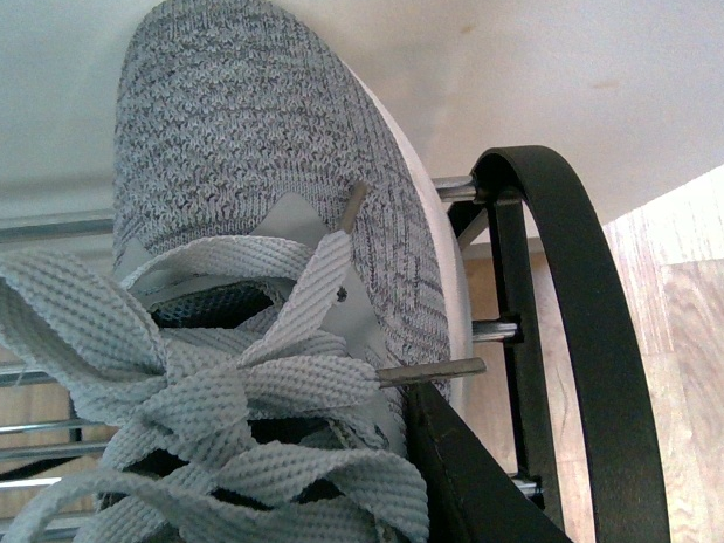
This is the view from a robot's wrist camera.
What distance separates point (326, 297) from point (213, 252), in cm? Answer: 2.3 centimeters
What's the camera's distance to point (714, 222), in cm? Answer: 68.9 centimeters
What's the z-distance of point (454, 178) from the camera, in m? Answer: 0.183 meters
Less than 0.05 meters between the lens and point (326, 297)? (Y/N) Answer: N
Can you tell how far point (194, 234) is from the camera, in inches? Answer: 3.7 inches
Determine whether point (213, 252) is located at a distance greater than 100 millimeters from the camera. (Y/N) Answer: N
